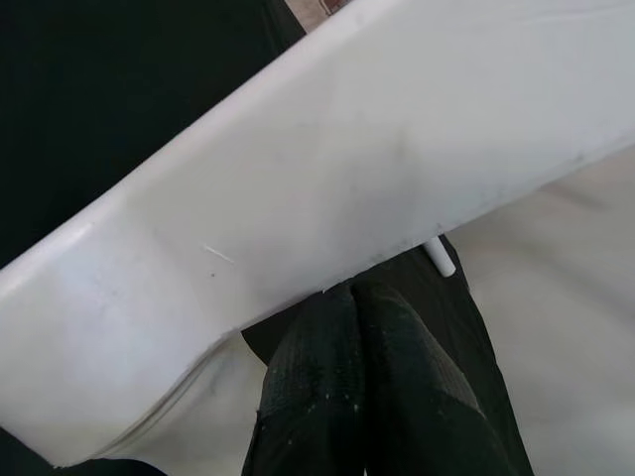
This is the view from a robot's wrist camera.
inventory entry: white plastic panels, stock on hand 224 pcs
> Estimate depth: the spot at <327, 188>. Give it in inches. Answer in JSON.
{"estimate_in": 3.1}
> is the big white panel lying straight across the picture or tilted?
it's tilted, running diagonally across the picture.
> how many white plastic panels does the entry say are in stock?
224 pcs
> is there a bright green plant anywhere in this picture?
no, there isn't
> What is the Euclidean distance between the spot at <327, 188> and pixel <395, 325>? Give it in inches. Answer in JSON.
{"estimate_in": 1.1}
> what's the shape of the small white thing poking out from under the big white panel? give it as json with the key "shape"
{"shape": "cylinder"}
